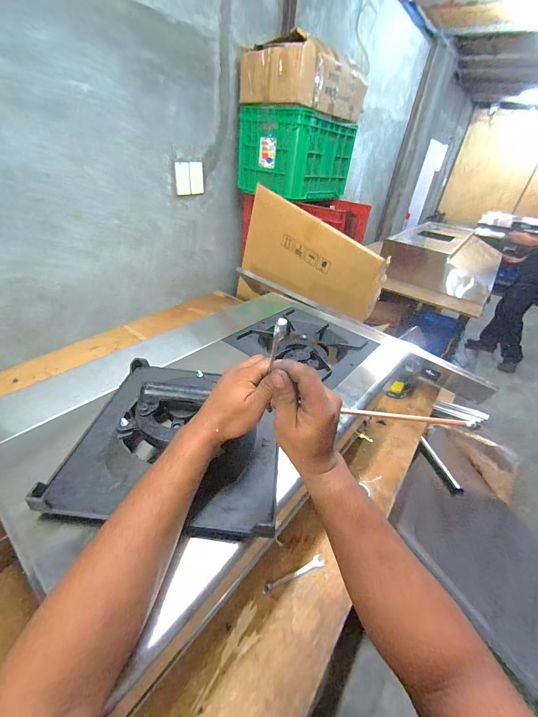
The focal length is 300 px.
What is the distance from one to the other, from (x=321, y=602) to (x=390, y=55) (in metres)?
2.747

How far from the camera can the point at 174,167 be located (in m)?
1.151

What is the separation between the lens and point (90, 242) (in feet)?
3.354

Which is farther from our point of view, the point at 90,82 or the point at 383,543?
the point at 90,82

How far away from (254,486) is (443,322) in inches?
85.81

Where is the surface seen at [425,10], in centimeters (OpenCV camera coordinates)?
(90.9, -202.1, 173.6)

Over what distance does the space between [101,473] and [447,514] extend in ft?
4.372

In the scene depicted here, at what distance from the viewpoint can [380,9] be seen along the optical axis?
164.4 centimetres

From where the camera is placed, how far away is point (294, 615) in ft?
1.791

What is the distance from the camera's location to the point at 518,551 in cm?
130.8

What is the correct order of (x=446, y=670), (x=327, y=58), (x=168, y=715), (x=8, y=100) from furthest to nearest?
(x=327, y=58)
(x=8, y=100)
(x=168, y=715)
(x=446, y=670)

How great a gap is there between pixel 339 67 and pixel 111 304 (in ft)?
4.098

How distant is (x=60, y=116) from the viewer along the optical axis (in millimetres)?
836

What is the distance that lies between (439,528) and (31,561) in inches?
52.24

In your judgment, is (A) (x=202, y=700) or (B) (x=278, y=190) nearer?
(A) (x=202, y=700)

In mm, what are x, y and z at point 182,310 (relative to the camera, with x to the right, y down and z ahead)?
(-405, -224, 1397)

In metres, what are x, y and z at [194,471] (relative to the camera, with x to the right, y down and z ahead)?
(-0.080, 0.122, 0.321)

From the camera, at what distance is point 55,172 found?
34.32 inches

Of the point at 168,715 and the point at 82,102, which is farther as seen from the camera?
the point at 82,102

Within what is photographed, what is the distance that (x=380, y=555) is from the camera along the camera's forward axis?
0.295m

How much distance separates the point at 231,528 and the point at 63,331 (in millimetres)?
1021

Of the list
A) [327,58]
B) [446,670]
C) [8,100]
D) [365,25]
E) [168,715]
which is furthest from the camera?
[365,25]

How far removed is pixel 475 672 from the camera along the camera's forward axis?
0.251 m
